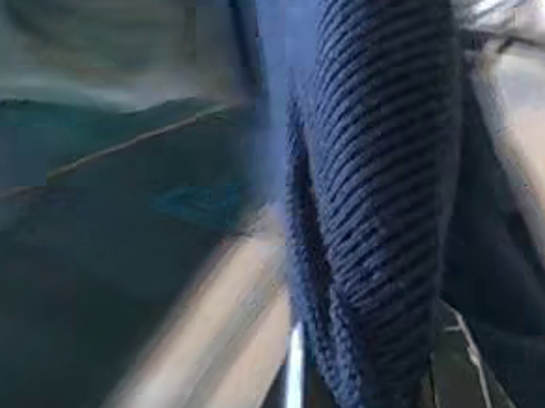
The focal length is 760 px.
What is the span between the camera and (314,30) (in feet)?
0.234

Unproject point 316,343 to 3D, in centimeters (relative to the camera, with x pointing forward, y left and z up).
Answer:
(7.3, -0.4, -1.3)

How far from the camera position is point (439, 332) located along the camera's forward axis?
73 mm

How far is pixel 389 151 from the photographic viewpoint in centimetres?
6.7

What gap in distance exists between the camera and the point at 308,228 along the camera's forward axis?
0.074m

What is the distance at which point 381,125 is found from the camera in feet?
0.218

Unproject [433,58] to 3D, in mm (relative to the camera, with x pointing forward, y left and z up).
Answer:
(66, -14, 13)

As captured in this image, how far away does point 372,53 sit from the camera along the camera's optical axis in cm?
6.7

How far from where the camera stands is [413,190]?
0.218 ft

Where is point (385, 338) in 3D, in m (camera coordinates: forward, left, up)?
(0.068, -0.010, -0.012)

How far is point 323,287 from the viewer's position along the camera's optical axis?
73mm

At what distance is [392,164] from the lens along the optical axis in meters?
0.067
